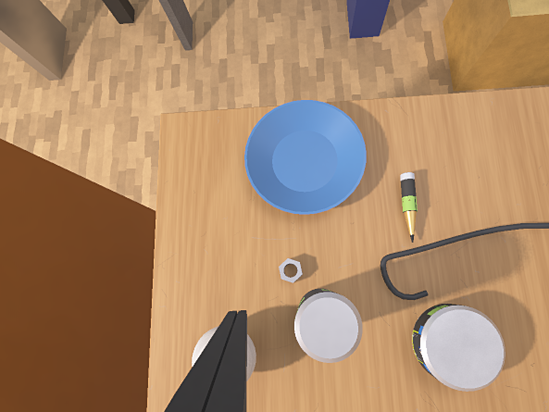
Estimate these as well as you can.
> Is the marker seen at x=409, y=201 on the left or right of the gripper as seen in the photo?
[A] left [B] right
[B]
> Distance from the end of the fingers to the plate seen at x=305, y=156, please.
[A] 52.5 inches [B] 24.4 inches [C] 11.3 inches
[C]
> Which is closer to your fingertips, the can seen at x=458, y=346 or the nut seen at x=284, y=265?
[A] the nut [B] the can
[A]
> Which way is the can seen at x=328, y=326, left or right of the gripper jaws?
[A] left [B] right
[B]
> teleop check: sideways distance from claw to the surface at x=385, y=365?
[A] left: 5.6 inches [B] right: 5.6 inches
[B]
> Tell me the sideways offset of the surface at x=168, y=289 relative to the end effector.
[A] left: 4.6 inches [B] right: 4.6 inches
[A]
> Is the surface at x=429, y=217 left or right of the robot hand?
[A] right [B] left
[A]
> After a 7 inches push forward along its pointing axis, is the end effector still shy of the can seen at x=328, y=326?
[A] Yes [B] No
[B]
